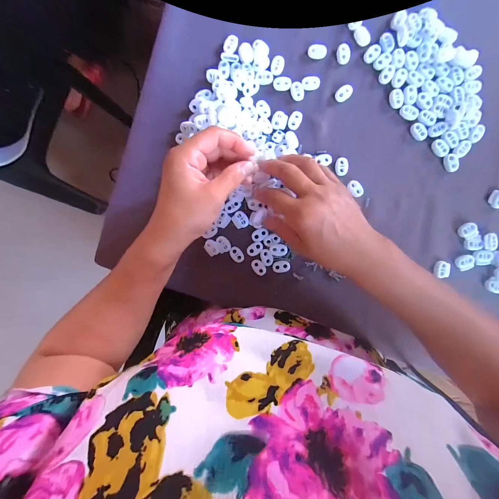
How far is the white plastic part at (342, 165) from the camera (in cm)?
30.3
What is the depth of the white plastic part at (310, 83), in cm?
30.4
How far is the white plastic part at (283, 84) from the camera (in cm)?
30.3
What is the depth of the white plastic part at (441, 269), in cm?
30.4
